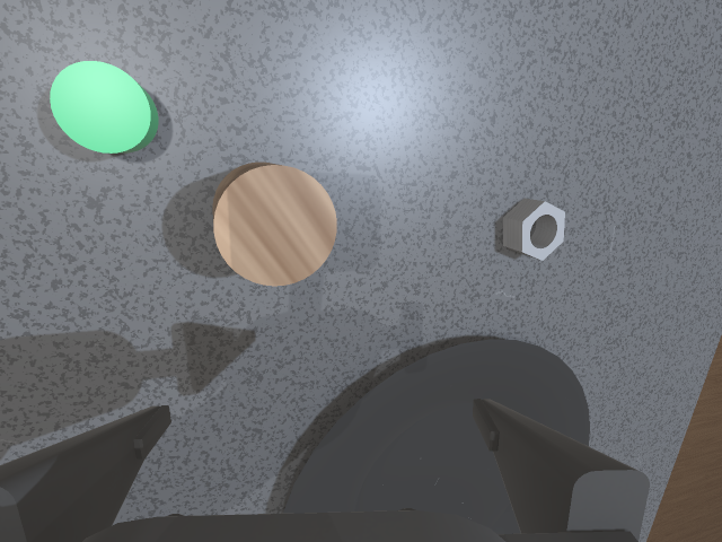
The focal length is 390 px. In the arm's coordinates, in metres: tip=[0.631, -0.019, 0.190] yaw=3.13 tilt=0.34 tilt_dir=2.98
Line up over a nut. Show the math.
Nut: at (543, 230)
Spot straight below the gripper: (270, 291)
Offset right in the picture ≈ 0.173 m
Offset up in the picture ≈ 0.019 m
Picture right, in the arm's axes = (cos(yaw), sin(yaw)) = (cos(3.13), sin(3.13)) = (-1.000, 0.012)
Picture up, in the arm's axes = (-sin(yaw), cos(yaw)) = (-0.012, -1.000)
Move = offset right × picture right + offset up × picture up = 0.173 × (-1.000, 0.012) + 0.019 × (-0.012, -1.000) = (-0.173, -0.017) m
New position = tip + move = (0.631, -0.019) + (-0.173, -0.017) = (0.458, -0.036) m
Length of the move = √((-0.173)² + (-0.017)²) = 0.174 m
Lined up already (within 0.02 m)? 0.174 ≥ 0.02, so no
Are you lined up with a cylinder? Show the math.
Cylinder: at (273, 223)
Spot straight below the gripper: (270, 291)
Offset right in the picture ≈ -0.002 m
Offset up in the picture ≈ 0.044 m
Picture right, in the arm's axes = (cos(yaw), sin(yaw)) = (cos(3.13), sin(3.13)) = (-1.000, 0.012)
Picture up, in the arm's axes = (-sin(yaw), cos(yaw)) = (-0.012, -1.000)
Move = offset right × picture right + offset up × picture up = -0.002 × (-1.000, 0.012) + 0.044 × (-0.012, -1.000) = (0.001, -0.044) m
New position = tip + move = (0.631, -0.019) + (0.001, -0.044) = (0.632, -0.063) m
Length of the move = √(0.001² + (-0.044)²) = 0.044 m
Lined up (within 0.02 m)? 0.044 ≥ 0.02, so no
